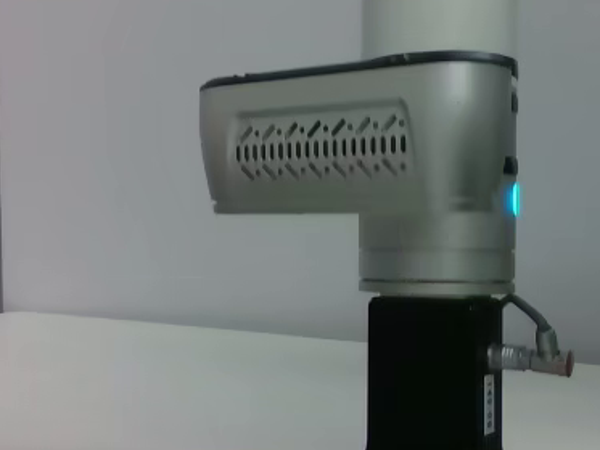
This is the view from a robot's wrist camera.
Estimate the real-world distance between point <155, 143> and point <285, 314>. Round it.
About 0.18 m apart.
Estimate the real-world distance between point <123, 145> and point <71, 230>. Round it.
About 0.09 m apart.
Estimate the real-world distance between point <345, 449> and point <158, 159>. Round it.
About 0.33 m apart.
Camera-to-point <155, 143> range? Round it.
0.82 m, roughly.
